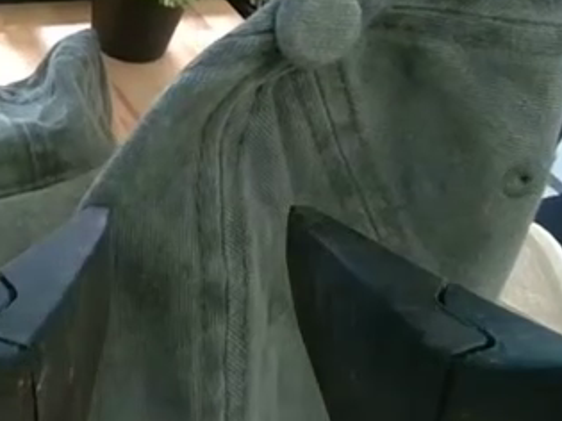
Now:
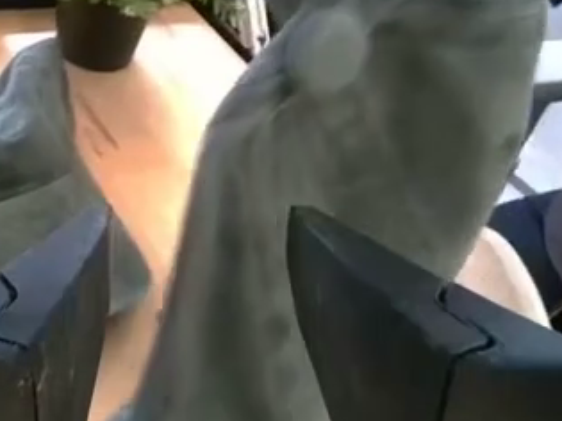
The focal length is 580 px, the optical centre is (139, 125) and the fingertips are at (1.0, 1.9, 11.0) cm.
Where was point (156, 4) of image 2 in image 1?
out of view
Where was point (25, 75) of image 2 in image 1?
[65, 65]
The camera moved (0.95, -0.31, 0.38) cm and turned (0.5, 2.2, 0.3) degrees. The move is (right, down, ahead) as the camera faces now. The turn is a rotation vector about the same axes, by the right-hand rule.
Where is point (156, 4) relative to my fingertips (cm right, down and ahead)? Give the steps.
Same point in image 1: out of view, so can't triangulate
Depth by eye ≈ 35.9 cm
Right of the camera = (x - centre x) × depth / focal length = (156 - 139) × 35.9 / 580 = 1.1 cm
Down from the camera = (y - centre y) × depth / focal length = (4 - 125) × 35.9 / 580 = -7.5 cm
Offset = (right, down, depth) - fingertips = (1.1, -7.5, 35.9) - (1.0, 1.9, 11.0) = (0.1, -9.4, 24.9) cm
Would the fingertips close on that exact spot? no
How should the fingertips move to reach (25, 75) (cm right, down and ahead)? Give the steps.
Same point in image 1: (65, 65)
Lens distortion: small
Corrected for the turn = (65, 65) rotated by (-0.5, -2.2, -0.3) degrees = (42, 70)
Shift in x = 42 - 25 = 17 px
Pixels from centre = 42 - 139 = -97 px
Depth = (focal length × move right - pixels from centre × move ahead) / shift = (580 × 0.95 - (-97) × 0.38) / 17 = (551 - (-36.86)) / 17 = 587.86 / 17 = 34.6 cm
Right of the camera = (x - centre x) × depth / focal length = (25 - 139) × 34.6 / 580 = -6.8 cm
Down from the camera = (y - centre y) × depth / focal length = (75 - 125) × 34.6 / 580 = -3.0 cm
Offset = (right, down, depth) - fingertips = (-6.8, -3.0, 34.6) - (1.0, 1.9, 11.0) = (-7.8, -4.9, 23.6) cm
Would the fingertips close on that exact spot? no
